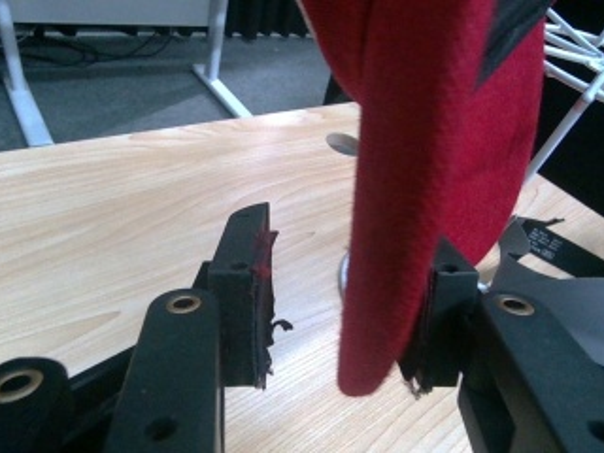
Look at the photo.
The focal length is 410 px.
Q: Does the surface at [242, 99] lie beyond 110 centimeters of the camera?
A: yes
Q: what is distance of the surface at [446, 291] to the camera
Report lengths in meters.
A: approx. 0.075 meters
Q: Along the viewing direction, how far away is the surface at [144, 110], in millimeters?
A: approx. 1539 millimeters
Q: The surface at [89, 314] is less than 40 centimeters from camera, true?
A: yes
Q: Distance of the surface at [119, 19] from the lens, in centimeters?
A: approx. 145.1 centimeters
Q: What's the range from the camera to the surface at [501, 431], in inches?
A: approx. 2.6 inches
